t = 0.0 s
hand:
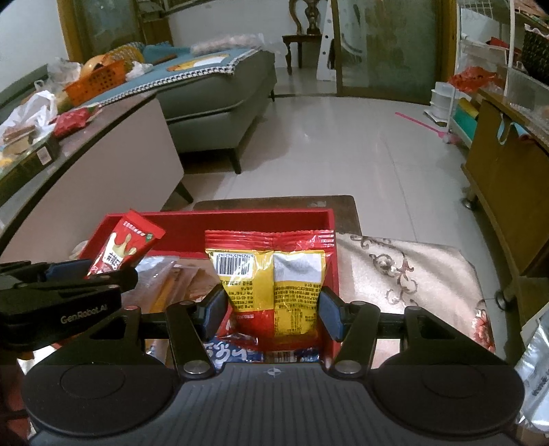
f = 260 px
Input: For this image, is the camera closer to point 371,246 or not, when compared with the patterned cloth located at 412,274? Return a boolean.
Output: False
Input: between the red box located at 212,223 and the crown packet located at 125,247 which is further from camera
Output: My answer is the red box.
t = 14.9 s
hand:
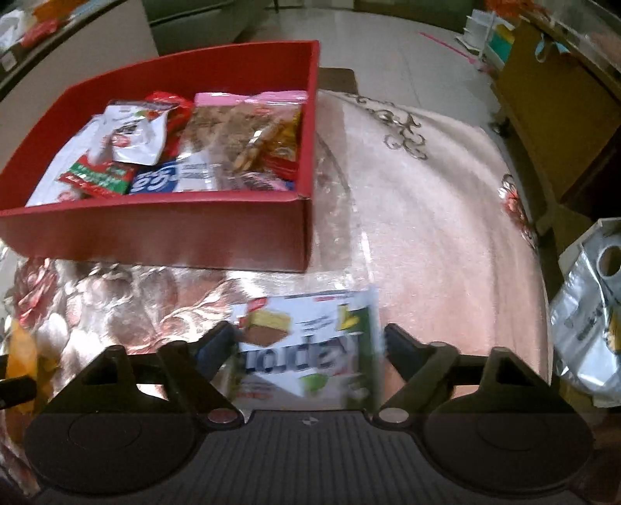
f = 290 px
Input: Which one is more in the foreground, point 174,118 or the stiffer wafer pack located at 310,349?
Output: Going with the stiffer wafer pack located at 310,349.
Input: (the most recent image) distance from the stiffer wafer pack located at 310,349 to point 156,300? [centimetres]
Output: That's roughly 10.5 centimetres.
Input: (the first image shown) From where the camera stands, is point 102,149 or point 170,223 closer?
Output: Point 170,223 is in front.
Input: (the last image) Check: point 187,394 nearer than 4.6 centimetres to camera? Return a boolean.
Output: False
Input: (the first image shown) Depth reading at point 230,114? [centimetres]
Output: Roughly 72.5 centimetres from the viewpoint.
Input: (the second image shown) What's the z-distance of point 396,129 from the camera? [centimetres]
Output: Point 396,129 sits about 23.7 centimetres away.
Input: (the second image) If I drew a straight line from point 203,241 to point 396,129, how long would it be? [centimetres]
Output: About 19.8 centimetres.
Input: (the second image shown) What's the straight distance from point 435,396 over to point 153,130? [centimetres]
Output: 22.4 centimetres
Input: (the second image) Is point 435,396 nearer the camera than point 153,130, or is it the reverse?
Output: Point 435,396 is closer.
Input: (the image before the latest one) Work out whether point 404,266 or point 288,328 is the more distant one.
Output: The farther one is point 404,266.
